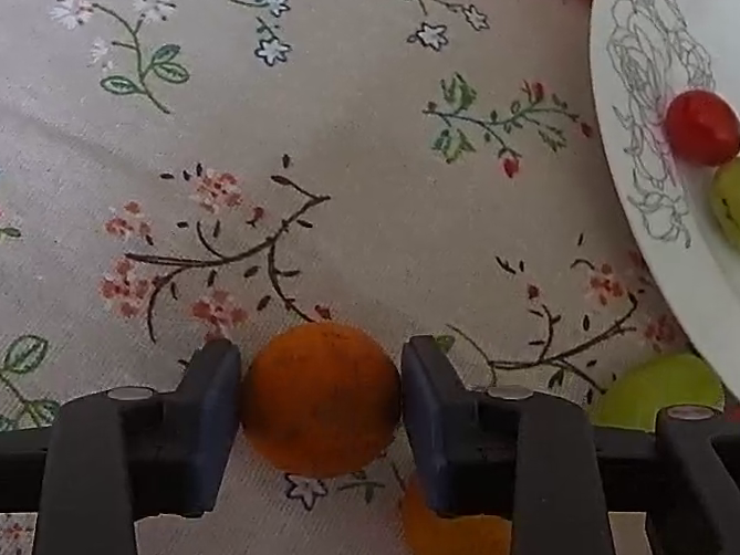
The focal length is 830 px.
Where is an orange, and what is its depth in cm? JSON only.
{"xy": [323, 391], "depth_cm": 13.6}
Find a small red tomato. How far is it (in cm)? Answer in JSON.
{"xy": [704, 132], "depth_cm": 21.4}
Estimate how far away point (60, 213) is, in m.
0.17
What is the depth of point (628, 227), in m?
0.22
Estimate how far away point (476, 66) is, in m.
0.23
